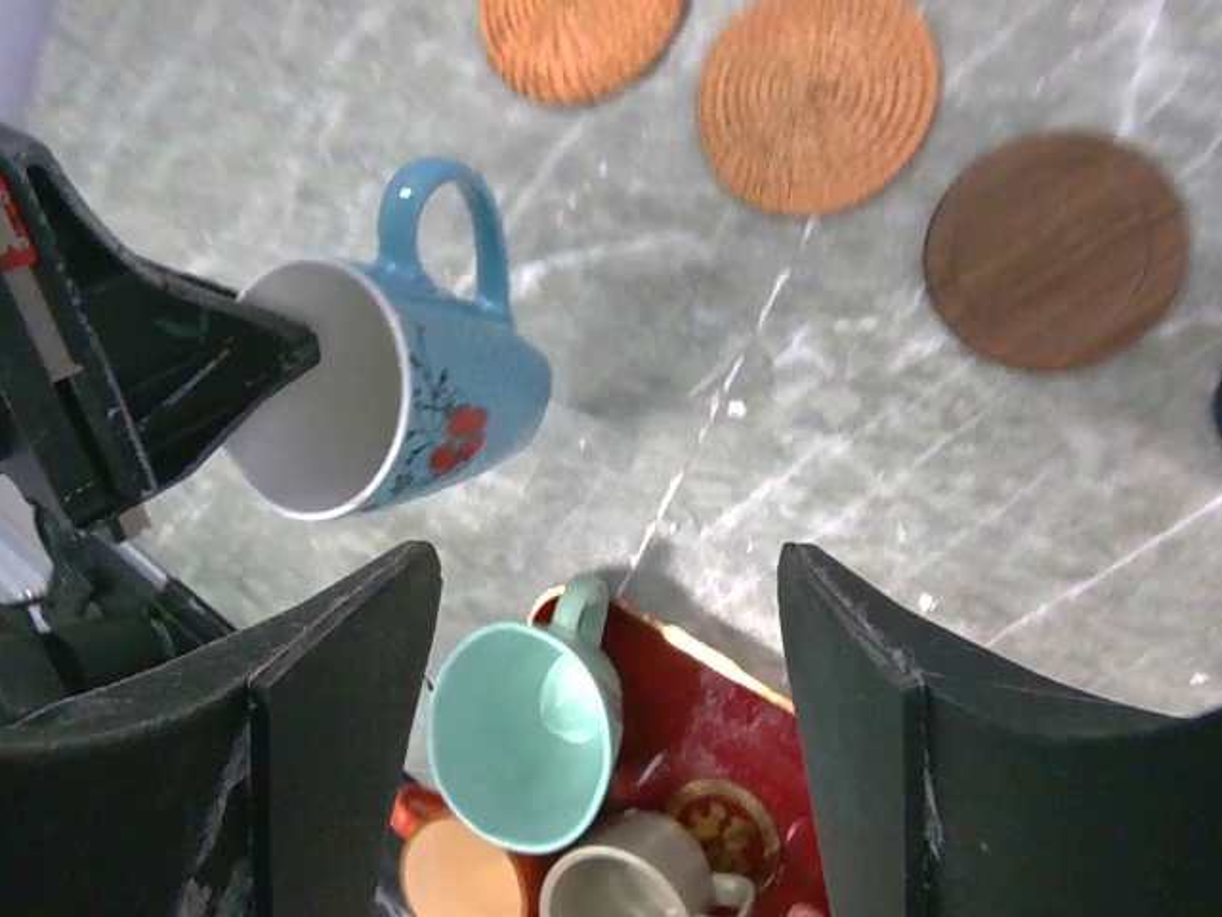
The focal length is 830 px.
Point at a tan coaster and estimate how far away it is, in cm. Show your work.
Location: (818, 90)
Edge pixels: (697, 107), (934, 107)
Apparent size = 934 - 697 = 237 px
Physical size: about 9.8 cm
Distance from the camera = focal length * physical size / apparent size = 830 * 9.8 / 237 = 34.3 cm
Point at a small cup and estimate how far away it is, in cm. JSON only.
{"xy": [610, 868], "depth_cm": 36.4}
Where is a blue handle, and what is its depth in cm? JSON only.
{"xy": [430, 172], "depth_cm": 25.1}
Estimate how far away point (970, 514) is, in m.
0.330
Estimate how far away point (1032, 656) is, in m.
0.323
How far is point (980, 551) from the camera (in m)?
0.329
